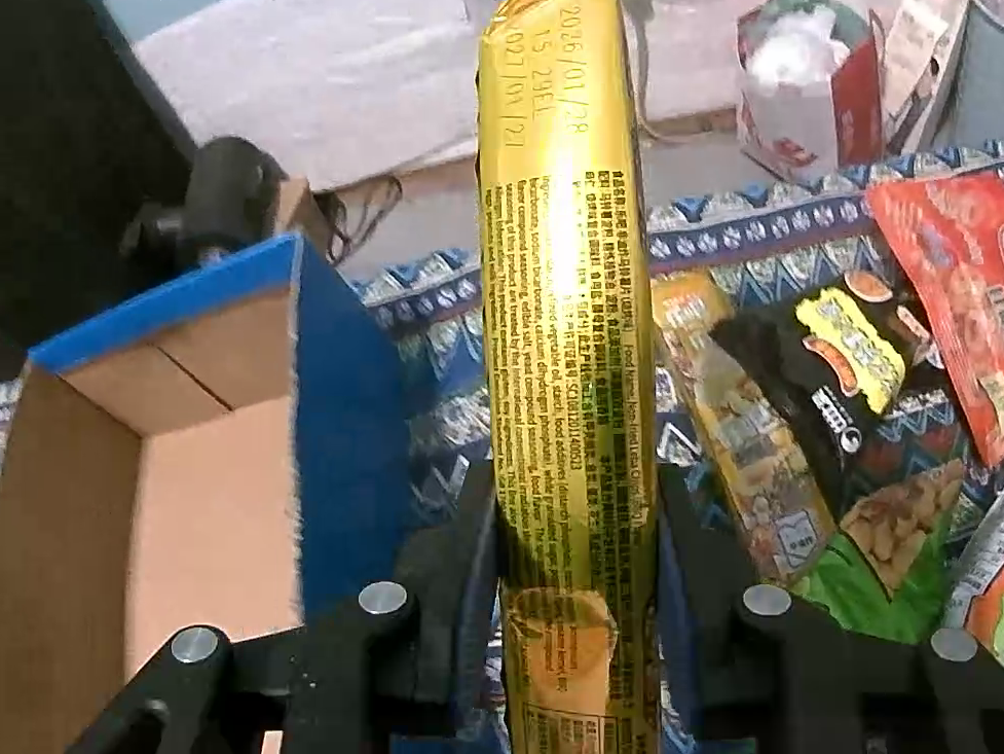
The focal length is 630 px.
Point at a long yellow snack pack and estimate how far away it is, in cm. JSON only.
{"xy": [563, 260], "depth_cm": 10.6}
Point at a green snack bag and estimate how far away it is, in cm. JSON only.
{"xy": [883, 581], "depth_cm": 18.8}
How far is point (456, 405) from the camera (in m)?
0.317
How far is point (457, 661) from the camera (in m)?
0.069
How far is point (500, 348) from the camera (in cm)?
10.9
